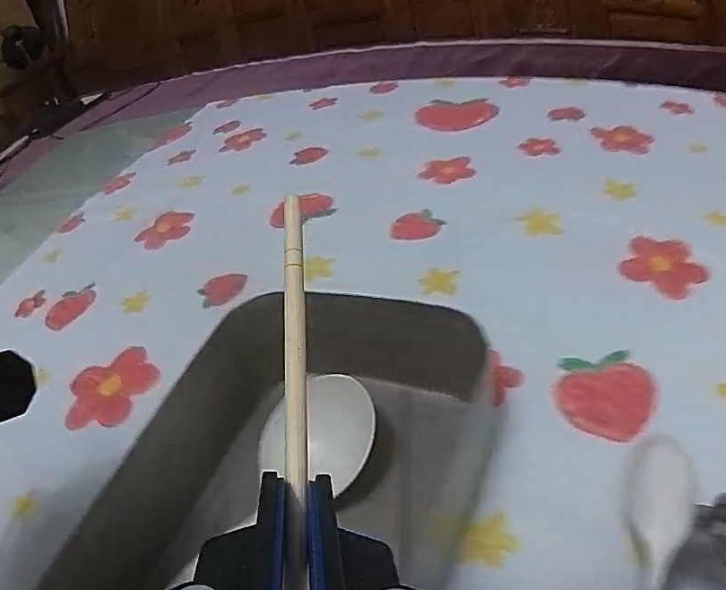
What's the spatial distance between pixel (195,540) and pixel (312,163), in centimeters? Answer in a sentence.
Going straight from pixel (195,540) to pixel (312,163) covers 35.3 centimeters.

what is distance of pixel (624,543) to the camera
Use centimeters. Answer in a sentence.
Measured from the camera, pixel (624,543) is 18.1 centimeters away.

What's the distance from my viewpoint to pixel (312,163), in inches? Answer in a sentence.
The camera sees pixel (312,163) at a depth of 19.2 inches.

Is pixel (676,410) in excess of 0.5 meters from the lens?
no

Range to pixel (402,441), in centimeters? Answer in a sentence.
Pixel (402,441) is at a depth of 23.8 centimeters.

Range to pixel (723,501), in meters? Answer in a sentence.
From the viewpoint of this photo, pixel (723,501) is 0.180 meters away.

